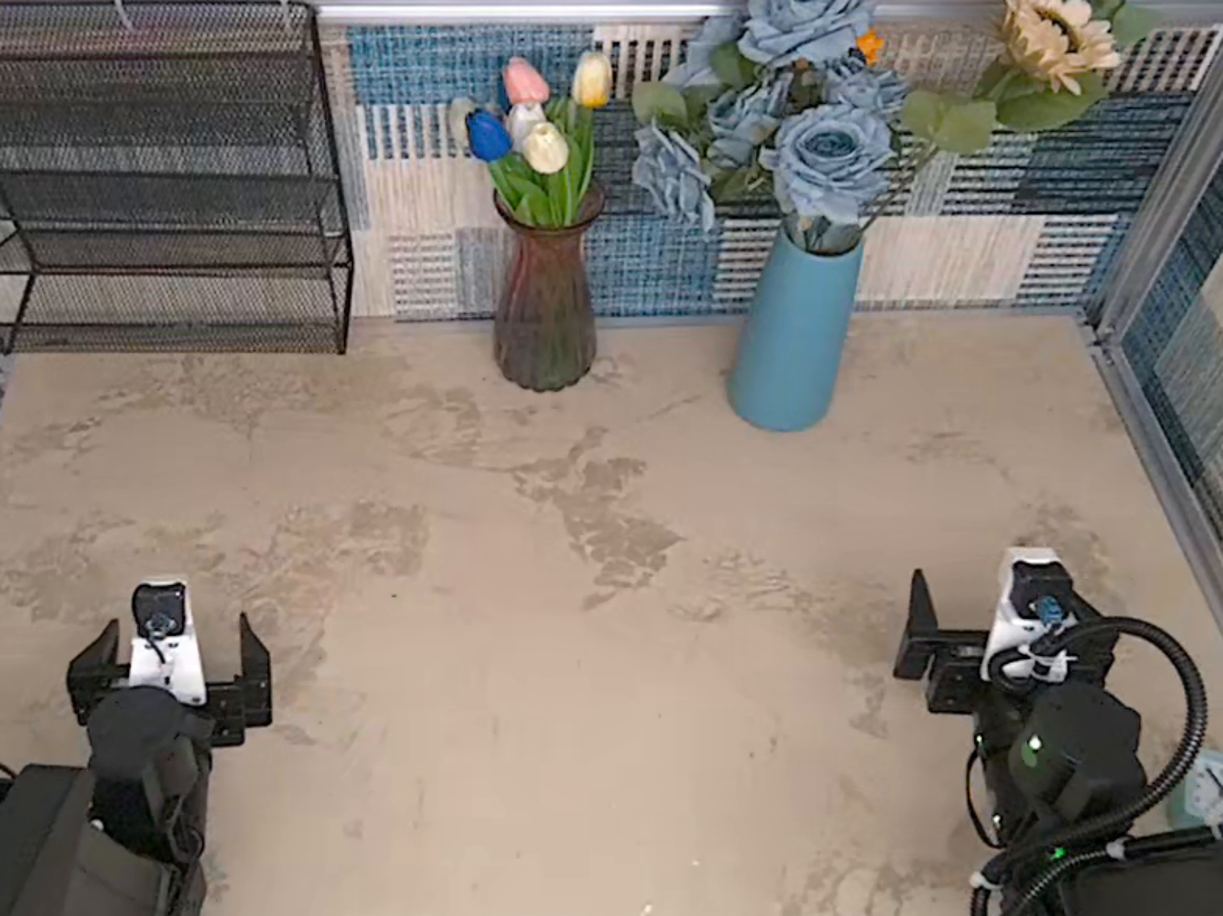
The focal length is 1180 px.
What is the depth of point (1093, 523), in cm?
107.7
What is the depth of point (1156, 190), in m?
1.154
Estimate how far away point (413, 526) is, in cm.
108.4
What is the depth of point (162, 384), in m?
1.194
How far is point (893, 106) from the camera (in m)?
0.902
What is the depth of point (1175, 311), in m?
1.187
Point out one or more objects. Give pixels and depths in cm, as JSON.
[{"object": "black wire shelf rack", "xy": [168, 173], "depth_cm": 113.1}]
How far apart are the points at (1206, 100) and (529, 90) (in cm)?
62.3
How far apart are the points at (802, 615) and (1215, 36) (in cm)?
63.2
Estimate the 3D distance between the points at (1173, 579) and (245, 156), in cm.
93.1
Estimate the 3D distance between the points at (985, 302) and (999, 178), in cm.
17.0
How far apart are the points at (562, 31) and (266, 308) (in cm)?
43.2
